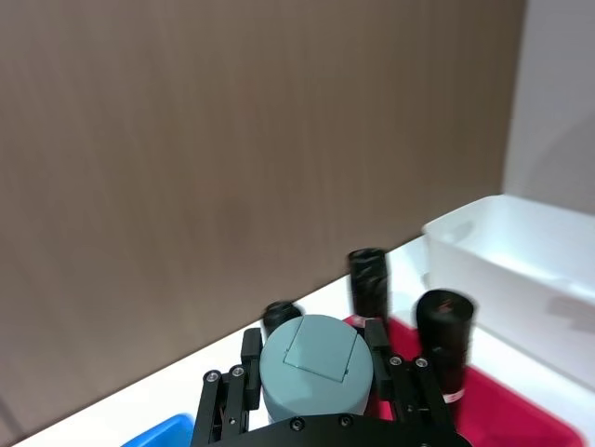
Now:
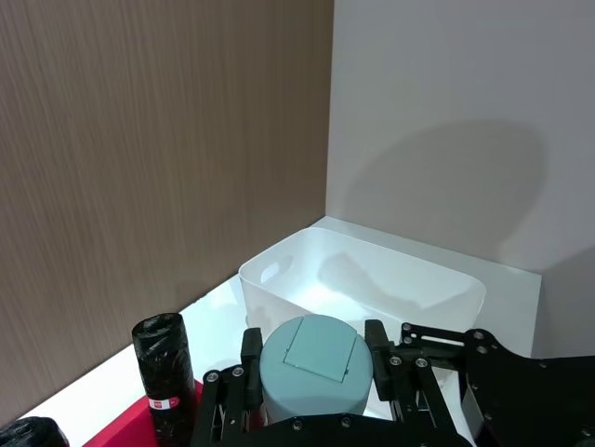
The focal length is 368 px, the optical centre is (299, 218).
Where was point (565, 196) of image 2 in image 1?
out of view
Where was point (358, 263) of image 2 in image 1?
[550, 233]
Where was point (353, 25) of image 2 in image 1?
out of view
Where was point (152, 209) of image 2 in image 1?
[347, 171]
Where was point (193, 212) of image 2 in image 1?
[379, 177]
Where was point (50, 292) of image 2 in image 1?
[272, 231]
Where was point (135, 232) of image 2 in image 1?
[332, 189]
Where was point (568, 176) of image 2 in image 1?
out of view
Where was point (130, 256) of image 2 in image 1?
[327, 210]
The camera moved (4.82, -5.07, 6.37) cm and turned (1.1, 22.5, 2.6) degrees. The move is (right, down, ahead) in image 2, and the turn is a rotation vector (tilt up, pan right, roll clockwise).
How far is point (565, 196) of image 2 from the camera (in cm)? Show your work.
In image 1: out of view, so can't triangulate
Estimated depth ≈ 63.8 cm
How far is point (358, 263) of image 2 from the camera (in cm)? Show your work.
In image 1: (550, 233)
Lens distortion: small
Corrected for the turn = (550, 233) rotated by (-1.1, -22.5, -2.6) degrees = (376, 231)
Parallax in y = 231 − 263 = -32 px
Pixels from centre = 231 − 218 = 13 px
Depth = (focal length × move down − pixels from centre × move ahead) ÷ parallax = (368 × (-5.07) − 13 × 6.37) ÷ (-32) = (-1865.76 − 82.81) ÷ (-32) = -1948.57 ÷ (-32) = 60.9 cm
